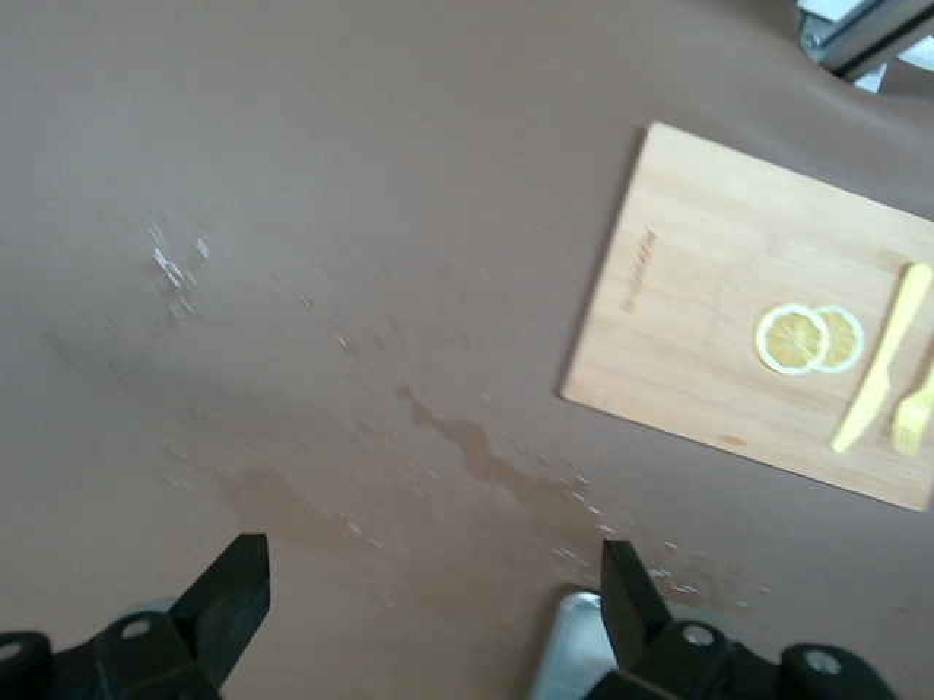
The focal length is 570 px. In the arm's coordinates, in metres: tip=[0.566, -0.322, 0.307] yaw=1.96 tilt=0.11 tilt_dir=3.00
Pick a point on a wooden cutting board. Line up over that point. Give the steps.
Wooden cutting board: at (727, 236)
Spot straight below the gripper: (439, 433)
Gap right in the picture: about 0.244 m
Gap up in the picture: about 0.159 m
Picture right, in the arm's axes = (cos(yaw), sin(yaw)) = (cos(1.96), sin(1.96)) = (-0.379, 0.925)
Picture up, in the arm's axes = (-sin(yaw), cos(yaw)) = (-0.925, -0.379)
Move = gap right * picture right + gap up * picture up = 0.244 * (-0.379, 0.925) + 0.159 * (-0.925, -0.379) = (-0.240, 0.165) m
Goal = tip + move = (0.566, -0.322) + (-0.240, 0.165) = (0.326, -0.157) m
Distance to move = sqrt((-0.240)^2 + 0.165^2) = 0.291 m
Lined up already (within 0.02 m)? 0.291 >= 0.02, so no
